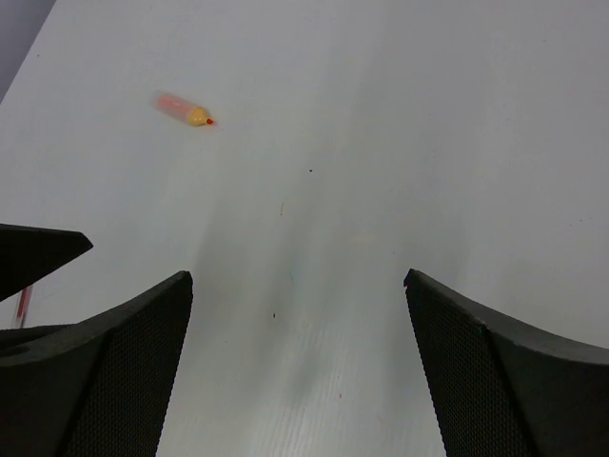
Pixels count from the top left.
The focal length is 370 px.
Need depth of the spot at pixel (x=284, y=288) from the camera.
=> About 320 mm from the camera.
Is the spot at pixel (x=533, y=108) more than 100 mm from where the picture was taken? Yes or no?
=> yes
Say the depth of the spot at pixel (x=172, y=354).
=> Approximately 127 mm.
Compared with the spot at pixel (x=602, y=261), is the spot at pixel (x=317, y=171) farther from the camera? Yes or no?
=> yes
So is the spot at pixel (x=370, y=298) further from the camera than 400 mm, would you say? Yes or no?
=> no
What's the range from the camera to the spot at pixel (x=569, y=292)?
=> Its depth is about 253 mm.
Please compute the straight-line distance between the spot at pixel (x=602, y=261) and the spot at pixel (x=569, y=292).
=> About 31 mm, straight-line.
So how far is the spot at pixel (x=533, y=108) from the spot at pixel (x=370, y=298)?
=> My estimate is 207 mm.
